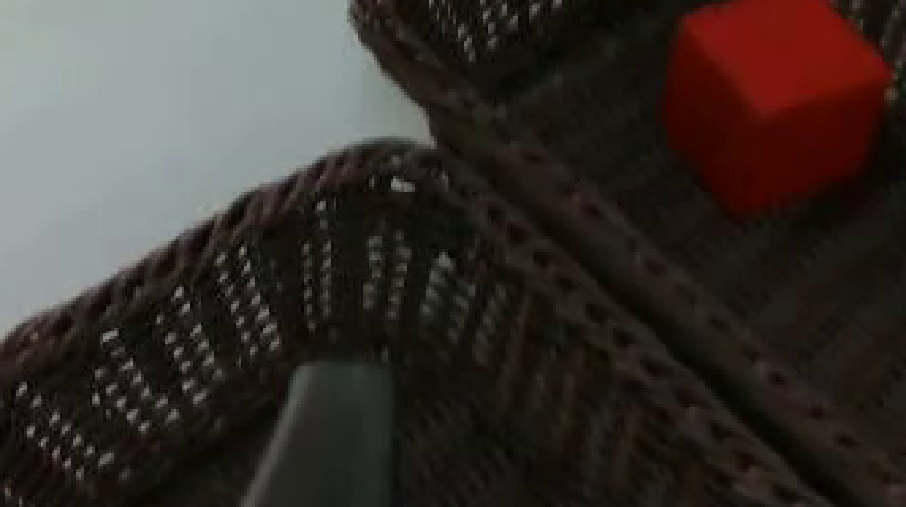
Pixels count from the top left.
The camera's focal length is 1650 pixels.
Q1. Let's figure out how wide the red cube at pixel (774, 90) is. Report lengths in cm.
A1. Around 7.2cm

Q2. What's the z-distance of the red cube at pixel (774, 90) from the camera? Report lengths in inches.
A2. Around 20.6in

